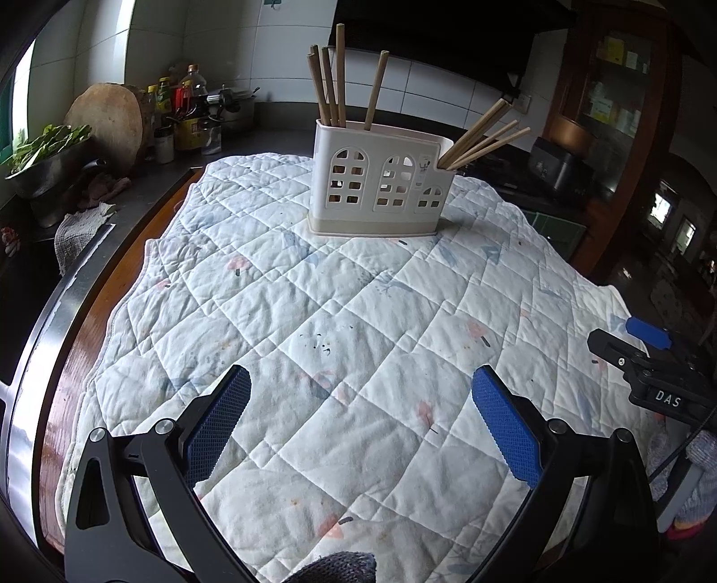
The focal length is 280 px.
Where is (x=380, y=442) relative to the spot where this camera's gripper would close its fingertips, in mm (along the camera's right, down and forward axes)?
(14, 72, 43)

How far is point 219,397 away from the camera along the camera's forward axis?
0.270 feet

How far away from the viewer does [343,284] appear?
0.291 m

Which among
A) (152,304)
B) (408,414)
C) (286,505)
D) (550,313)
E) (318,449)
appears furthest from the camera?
(550,313)

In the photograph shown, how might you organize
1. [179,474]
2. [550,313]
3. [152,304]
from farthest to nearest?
[550,313] → [152,304] → [179,474]

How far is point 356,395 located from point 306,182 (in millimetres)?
414

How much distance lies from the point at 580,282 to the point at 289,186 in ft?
1.861

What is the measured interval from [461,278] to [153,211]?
0.545m

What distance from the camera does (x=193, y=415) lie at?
69mm

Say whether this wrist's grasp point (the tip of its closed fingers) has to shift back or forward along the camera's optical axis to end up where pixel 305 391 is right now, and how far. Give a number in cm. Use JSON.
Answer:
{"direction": "forward", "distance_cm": 6.5}

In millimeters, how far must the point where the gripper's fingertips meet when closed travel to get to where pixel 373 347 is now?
107

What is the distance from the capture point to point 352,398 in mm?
198

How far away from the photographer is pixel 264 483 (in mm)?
138

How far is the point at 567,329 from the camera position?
0.295m

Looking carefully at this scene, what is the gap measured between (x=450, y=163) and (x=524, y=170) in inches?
41.05

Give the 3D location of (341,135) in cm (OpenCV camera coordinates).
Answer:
(-2.2, -16.8, 26.8)

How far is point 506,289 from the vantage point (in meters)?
0.335

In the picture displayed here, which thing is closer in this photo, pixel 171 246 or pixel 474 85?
pixel 171 246

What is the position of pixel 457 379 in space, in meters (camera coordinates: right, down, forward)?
(0.084, 0.077, 0.222)

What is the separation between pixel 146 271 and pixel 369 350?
0.275 metres

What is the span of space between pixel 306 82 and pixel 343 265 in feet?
3.296

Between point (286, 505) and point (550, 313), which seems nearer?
point (286, 505)

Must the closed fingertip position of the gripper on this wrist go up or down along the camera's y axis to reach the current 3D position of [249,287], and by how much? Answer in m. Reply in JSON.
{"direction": "up", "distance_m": 0.038}

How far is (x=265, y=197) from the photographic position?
41.8cm

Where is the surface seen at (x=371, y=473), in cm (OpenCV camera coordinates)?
(0.6, 12.2, 15.5)

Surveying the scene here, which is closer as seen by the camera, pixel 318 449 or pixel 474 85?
pixel 318 449

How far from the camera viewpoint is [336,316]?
256 millimetres
